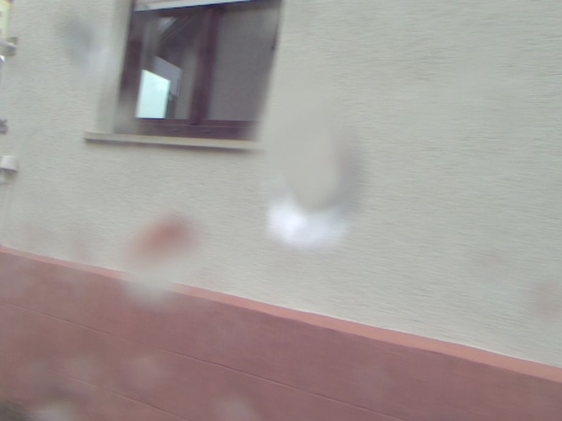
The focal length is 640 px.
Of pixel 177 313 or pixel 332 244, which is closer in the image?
pixel 332 244

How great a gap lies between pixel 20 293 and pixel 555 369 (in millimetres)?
3641

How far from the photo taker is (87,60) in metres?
4.78

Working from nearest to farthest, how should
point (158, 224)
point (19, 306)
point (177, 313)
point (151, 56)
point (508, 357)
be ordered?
1. point (508, 357)
2. point (177, 313)
3. point (158, 224)
4. point (19, 306)
5. point (151, 56)

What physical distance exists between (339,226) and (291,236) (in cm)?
30

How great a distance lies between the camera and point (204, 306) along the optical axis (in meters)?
3.79

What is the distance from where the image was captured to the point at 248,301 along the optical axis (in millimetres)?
3758

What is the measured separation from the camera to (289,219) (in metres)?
3.74

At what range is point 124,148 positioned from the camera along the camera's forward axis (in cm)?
445

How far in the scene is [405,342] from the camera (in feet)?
10.8

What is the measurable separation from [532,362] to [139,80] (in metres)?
3.36

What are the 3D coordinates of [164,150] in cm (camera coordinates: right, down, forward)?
(-79, -39, 426)

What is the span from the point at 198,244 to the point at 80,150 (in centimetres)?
132

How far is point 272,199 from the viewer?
3818 mm

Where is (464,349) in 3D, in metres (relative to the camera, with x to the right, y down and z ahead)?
(0.89, 0.66, 3.12)

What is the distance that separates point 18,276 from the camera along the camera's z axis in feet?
15.4

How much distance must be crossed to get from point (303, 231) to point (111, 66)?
2.09 m

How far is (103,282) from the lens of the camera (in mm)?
4229

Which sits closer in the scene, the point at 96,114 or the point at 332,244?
the point at 332,244

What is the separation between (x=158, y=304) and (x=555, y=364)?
2271mm

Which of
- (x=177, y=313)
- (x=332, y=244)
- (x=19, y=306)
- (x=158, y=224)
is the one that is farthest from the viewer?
(x=19, y=306)

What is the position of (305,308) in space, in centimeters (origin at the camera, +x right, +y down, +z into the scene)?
(13, 53, 359)

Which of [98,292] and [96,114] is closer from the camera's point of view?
[98,292]
